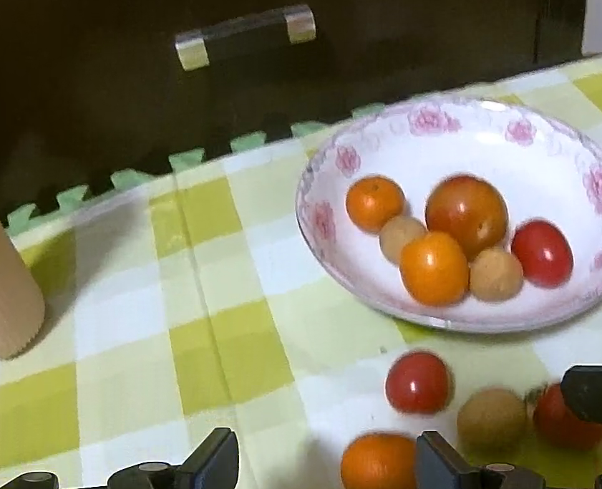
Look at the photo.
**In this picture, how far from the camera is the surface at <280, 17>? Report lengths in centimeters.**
33.3 cm

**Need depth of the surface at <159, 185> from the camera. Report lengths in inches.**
14.6 in

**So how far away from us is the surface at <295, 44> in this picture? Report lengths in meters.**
0.361 m

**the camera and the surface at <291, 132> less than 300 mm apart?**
no

